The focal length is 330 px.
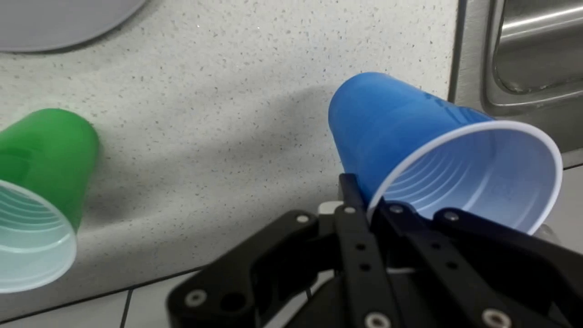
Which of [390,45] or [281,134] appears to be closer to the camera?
[390,45]

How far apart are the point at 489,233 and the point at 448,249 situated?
0.025m

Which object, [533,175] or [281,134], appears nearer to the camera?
[533,175]

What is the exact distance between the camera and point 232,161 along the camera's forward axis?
0.331 metres

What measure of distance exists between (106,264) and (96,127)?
0.570 feet

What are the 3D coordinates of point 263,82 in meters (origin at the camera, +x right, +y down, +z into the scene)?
(-0.027, -0.069, 0.292)

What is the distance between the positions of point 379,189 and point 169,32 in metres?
0.210

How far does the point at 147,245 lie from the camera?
1.209ft

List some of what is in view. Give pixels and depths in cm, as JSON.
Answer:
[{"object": "blue cup", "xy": [387, 114], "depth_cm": 15.7}]

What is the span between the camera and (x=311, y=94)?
1.012ft

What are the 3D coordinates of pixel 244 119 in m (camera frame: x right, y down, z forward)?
(-0.047, -0.038, 0.309)

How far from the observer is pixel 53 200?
18.8cm

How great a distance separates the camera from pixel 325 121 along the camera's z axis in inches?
12.88

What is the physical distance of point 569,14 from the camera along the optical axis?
12.73 inches

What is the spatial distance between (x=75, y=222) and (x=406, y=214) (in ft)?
0.636

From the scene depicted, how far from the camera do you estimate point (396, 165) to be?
13.1cm

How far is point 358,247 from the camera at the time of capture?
3.87 inches

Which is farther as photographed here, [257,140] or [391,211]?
[257,140]
